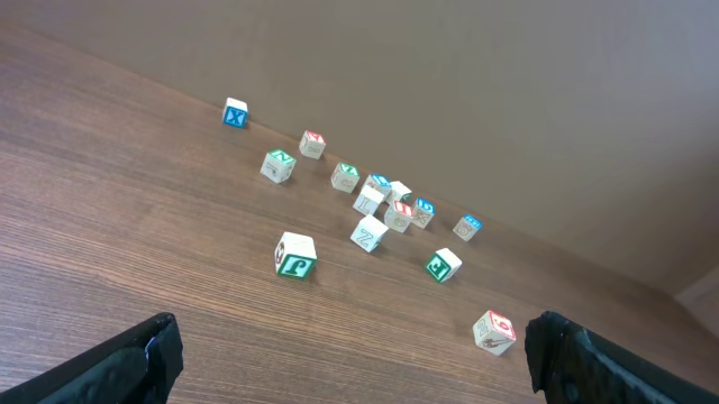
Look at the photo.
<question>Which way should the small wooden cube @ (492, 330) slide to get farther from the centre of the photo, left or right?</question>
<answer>Right</answer>
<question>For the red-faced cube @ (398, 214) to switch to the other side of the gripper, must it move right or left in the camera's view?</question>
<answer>Left</answer>
